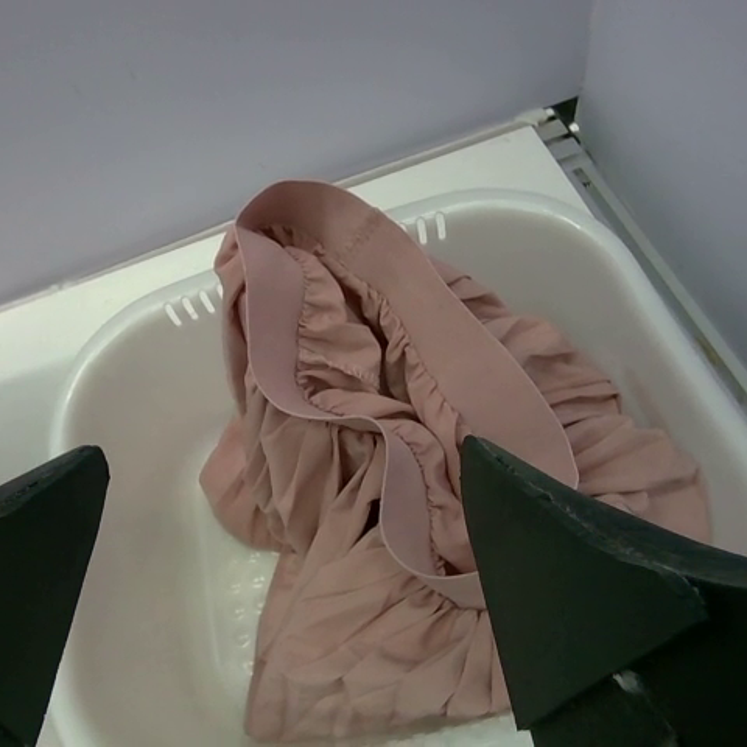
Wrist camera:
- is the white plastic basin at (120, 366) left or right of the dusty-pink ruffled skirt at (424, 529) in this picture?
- Left.
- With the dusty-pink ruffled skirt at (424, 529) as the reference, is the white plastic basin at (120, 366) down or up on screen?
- Up.
